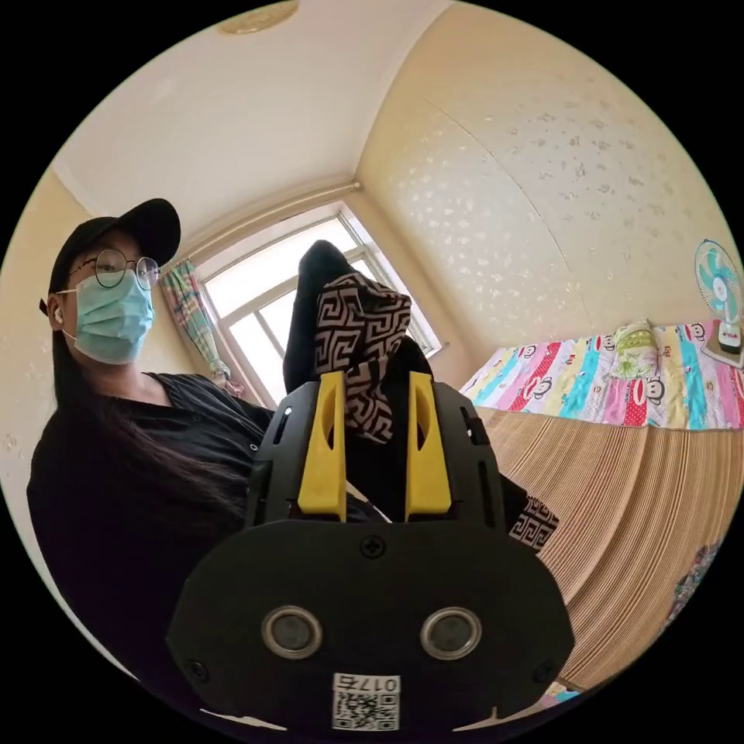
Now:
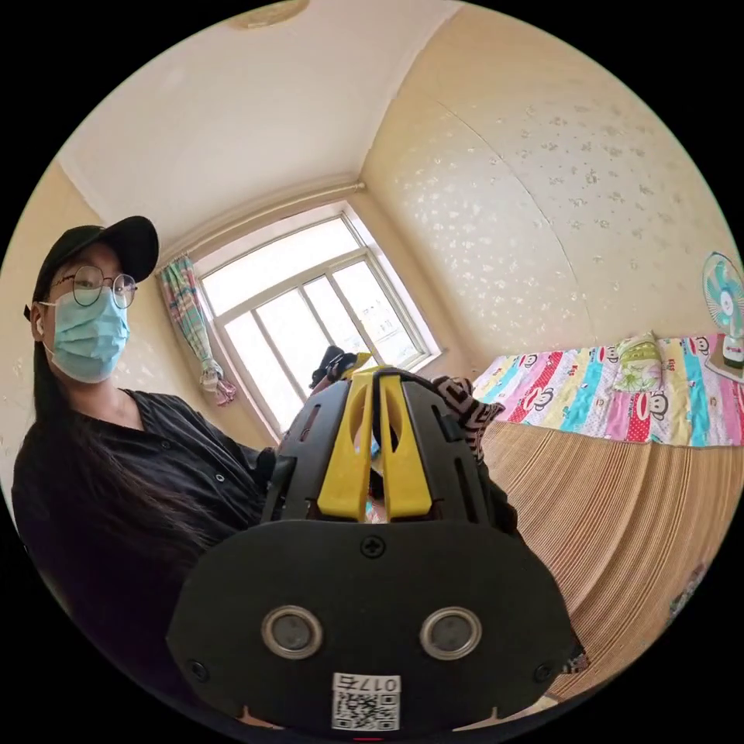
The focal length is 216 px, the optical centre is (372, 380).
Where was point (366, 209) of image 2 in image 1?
[363, 209]
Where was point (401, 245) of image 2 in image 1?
[399, 242]
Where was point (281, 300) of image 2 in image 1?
[283, 300]
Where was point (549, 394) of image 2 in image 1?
[547, 383]
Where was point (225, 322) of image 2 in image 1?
[229, 324]
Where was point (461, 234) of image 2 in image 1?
[456, 230]
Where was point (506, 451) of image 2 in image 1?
[508, 438]
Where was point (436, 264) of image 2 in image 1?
[434, 260]
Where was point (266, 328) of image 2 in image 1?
[270, 328]
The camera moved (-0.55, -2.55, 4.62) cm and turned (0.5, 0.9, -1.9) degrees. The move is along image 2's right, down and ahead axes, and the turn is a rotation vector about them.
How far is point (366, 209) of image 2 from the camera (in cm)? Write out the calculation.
In image 1: (363, 209)
Lens distortion: too large to triangulate
Estimated depth: about 200.3 cm
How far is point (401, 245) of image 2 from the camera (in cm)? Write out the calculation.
In image 1: (399, 242)
Lens distortion: too large to triangulate
Estimated depth: about 211.3 cm
